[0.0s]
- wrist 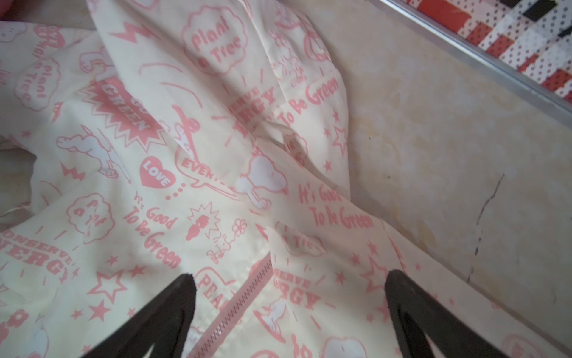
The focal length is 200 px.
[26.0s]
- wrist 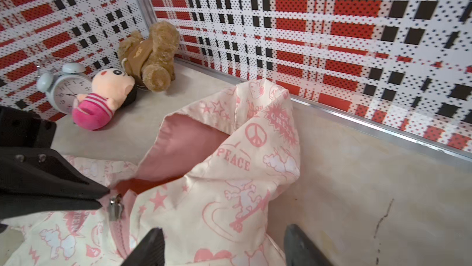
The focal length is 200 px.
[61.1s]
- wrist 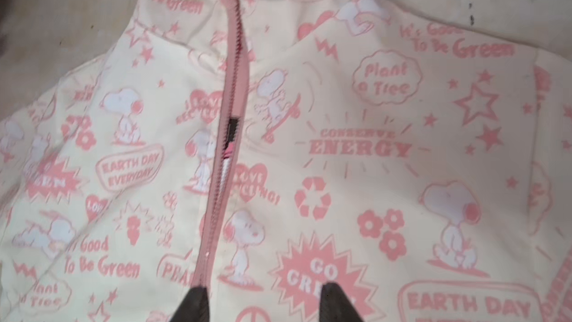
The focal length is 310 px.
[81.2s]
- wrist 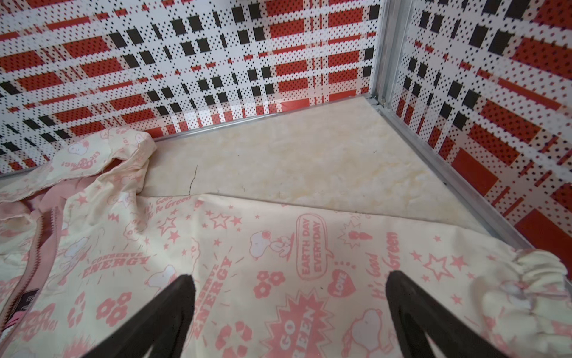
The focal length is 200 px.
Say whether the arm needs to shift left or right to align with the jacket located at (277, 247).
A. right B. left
B
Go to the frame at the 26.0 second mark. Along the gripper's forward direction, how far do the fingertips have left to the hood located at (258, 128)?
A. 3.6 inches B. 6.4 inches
B
